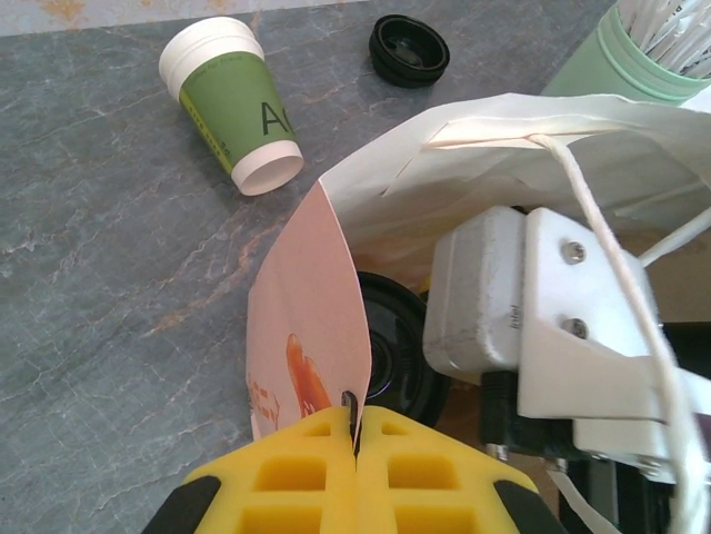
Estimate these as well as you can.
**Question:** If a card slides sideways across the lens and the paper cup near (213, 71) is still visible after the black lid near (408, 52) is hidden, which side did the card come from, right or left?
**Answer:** right

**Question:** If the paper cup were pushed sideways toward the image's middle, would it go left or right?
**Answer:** right

